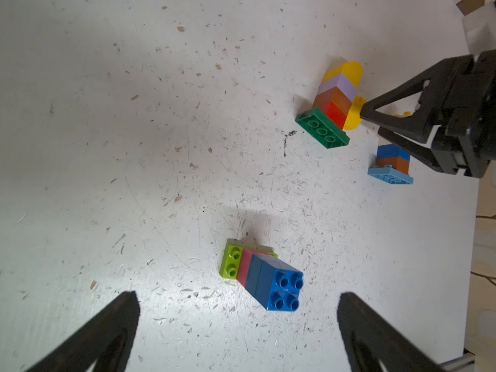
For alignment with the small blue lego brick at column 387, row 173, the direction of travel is right.
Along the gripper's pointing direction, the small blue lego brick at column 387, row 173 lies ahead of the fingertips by eight inches.
